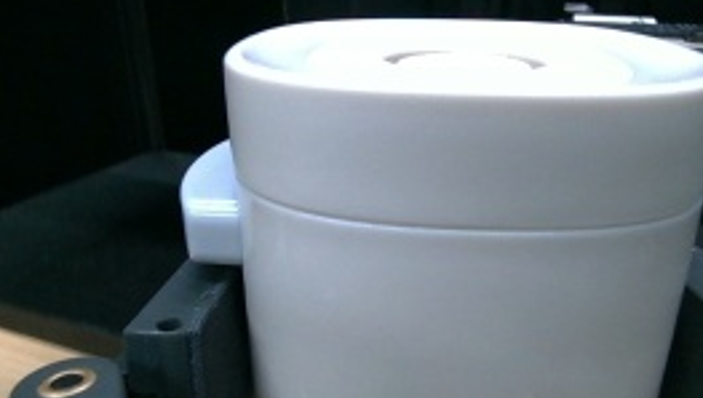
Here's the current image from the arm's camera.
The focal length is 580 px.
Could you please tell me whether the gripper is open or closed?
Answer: The gripper is open, with its parts spread apart on either side of a white container.
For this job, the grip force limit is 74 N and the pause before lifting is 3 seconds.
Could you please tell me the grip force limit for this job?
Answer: The grip force limit is 74 N.
depth of the surface at <479, 385>
Give it in inches. Leave out the unit.
Answer: 2.5
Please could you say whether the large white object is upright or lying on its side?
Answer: Upright.
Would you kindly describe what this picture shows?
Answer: A large, smooth white container with rounded sides fills much of the view, with dark gripper parts beside it and a dark background behind.
